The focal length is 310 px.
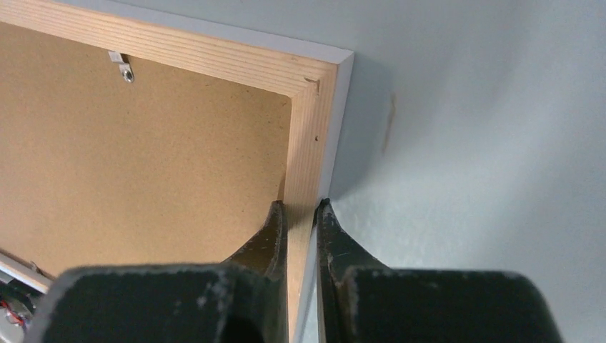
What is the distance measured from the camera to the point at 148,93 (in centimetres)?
14.6

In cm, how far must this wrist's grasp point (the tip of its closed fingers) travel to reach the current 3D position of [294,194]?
2.1

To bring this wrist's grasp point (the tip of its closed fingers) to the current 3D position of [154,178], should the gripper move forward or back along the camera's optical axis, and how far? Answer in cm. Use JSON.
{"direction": "forward", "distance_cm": 2.3}

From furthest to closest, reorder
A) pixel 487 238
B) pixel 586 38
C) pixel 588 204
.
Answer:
pixel 487 238
pixel 588 204
pixel 586 38

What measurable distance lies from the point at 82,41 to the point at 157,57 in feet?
0.131

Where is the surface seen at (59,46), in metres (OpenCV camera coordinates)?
(-0.123, -0.063, 0.152)

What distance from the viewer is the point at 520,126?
0.345 feet

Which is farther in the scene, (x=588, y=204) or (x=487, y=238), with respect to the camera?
(x=487, y=238)

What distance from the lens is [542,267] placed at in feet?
0.424

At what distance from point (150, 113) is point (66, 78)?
5.4 cm

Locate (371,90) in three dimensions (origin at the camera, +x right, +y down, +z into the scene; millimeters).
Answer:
(25, -32, 118)

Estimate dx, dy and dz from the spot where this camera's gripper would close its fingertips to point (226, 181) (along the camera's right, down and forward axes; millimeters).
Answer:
(-39, -13, 5)

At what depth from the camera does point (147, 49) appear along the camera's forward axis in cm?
12.2

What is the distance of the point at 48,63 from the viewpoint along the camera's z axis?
159 millimetres

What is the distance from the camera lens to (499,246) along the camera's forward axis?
5.19 inches

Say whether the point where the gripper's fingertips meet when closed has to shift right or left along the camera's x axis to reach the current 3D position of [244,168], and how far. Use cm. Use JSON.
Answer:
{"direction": "left", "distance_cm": 2.8}

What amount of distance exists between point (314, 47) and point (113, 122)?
0.119 m

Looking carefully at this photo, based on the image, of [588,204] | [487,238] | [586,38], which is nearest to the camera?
[586,38]

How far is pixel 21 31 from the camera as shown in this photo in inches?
6.11

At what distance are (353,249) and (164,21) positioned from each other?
11.5 centimetres

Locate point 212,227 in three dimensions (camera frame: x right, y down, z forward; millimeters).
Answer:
(-53, 31, 174)

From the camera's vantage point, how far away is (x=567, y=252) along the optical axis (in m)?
0.122

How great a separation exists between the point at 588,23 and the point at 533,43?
0.49 inches

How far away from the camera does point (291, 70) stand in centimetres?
10.6

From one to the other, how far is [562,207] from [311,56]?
0.355ft

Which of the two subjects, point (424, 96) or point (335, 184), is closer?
point (424, 96)

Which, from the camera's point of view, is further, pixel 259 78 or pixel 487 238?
pixel 487 238
